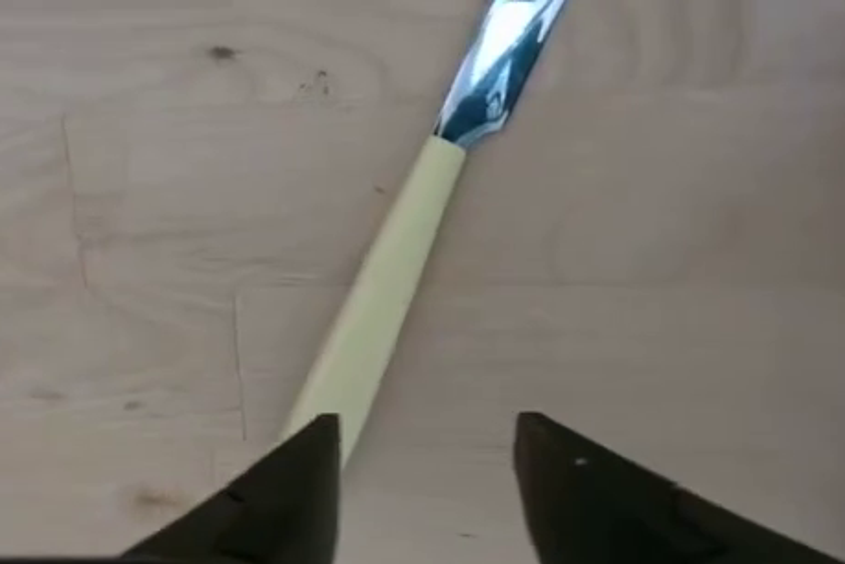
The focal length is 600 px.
Tell me if the pale yellow table knife at (352, 362) is further right than the fingers. Write 1 for yes and 0 for no. 0
remaining gripper advance to the pale yellow table knife at (352, 362)? Answer in a sentence. The fingertips would draw even with the pale yellow table knife at (352, 362) after a forward move of 0.059 m.
